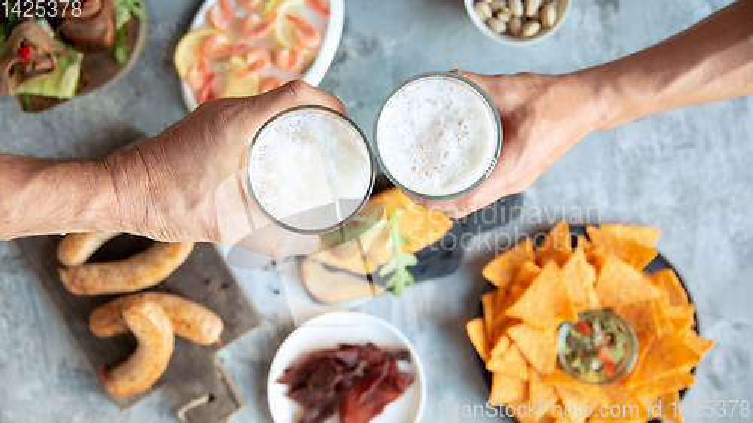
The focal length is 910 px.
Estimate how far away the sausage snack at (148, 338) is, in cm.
101.7
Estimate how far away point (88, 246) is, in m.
1.015
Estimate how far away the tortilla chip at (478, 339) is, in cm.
102.7
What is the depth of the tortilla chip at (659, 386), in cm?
100.7
